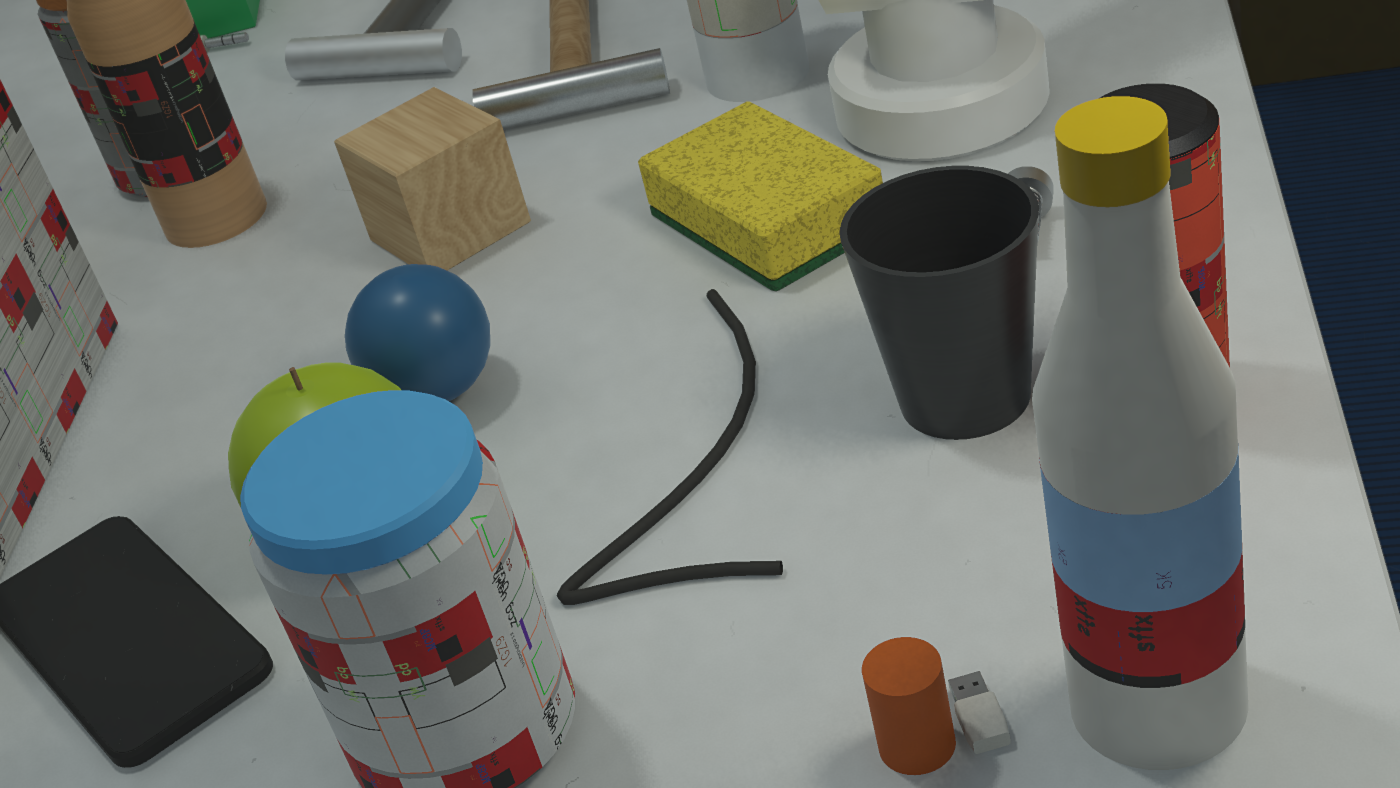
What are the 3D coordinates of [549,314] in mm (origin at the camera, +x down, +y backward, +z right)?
(-39, -914, -74)

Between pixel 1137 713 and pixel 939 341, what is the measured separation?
0.19 metres

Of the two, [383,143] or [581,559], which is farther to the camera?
[383,143]

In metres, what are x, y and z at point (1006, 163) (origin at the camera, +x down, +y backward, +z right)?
(-0.116, -0.938, 0.154)

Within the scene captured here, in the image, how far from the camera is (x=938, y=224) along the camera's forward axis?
0.78 metres

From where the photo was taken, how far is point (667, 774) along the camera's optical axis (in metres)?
0.66

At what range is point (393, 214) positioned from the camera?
0.96 m

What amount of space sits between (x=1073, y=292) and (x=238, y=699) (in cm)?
38.7

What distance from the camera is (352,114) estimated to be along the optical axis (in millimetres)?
1134

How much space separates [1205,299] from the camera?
716 mm

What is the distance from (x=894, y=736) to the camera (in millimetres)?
631

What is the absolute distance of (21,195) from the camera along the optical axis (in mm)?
908

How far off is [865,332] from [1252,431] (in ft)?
0.61

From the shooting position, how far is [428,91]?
3.249 feet

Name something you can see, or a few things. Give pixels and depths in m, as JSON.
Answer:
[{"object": "bottle", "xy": [1139, 461], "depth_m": 0.540}, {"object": "phone", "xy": [129, 640], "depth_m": 0.770}]

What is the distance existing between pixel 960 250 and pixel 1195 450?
10.28 inches

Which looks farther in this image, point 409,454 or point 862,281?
point 862,281

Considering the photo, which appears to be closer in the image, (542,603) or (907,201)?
(542,603)
